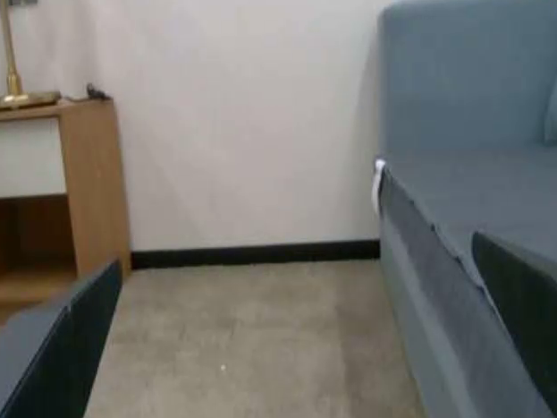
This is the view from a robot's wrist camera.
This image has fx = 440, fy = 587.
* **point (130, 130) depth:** 1.39 metres
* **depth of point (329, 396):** 0.86 metres
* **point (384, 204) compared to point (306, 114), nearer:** point (384, 204)
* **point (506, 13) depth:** 1.09 metres
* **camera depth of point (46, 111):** 1.05 metres
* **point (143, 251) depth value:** 1.46 metres
